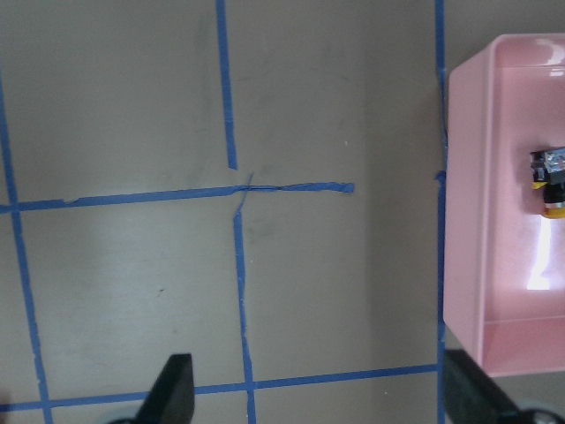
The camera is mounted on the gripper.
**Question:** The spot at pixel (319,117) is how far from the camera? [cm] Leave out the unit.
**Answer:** 45.2

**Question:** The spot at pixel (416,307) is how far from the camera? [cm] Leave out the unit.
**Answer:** 48.8

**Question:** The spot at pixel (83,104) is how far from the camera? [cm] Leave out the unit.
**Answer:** 43.7

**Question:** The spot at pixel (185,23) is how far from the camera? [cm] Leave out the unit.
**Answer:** 43.2

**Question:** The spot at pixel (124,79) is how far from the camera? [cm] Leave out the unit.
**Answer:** 43.6

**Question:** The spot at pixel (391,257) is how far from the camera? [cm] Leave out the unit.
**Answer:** 47.8

